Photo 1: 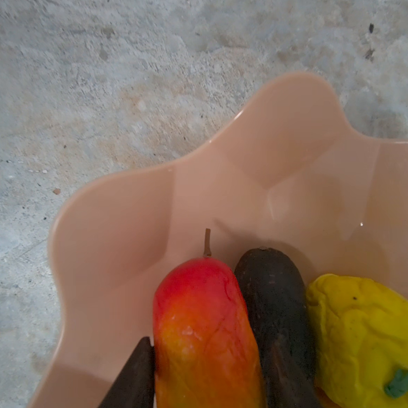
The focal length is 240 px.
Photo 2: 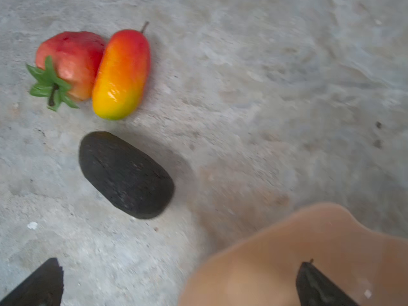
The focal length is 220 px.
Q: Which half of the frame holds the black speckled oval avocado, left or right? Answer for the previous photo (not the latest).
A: Right.
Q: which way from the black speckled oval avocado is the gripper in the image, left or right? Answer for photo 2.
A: Right.
